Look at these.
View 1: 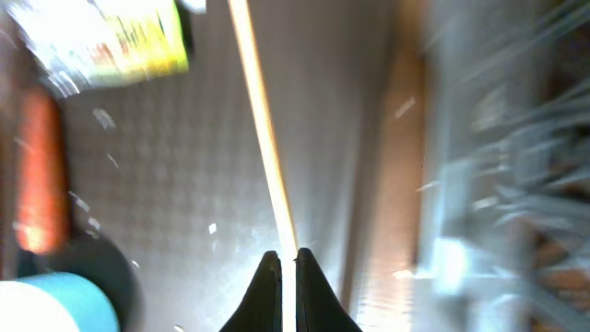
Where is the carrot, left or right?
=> Left
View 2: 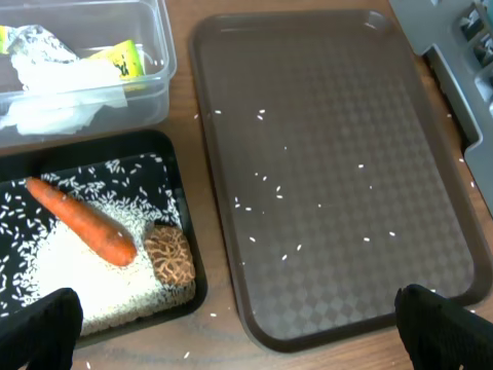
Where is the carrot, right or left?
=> Left
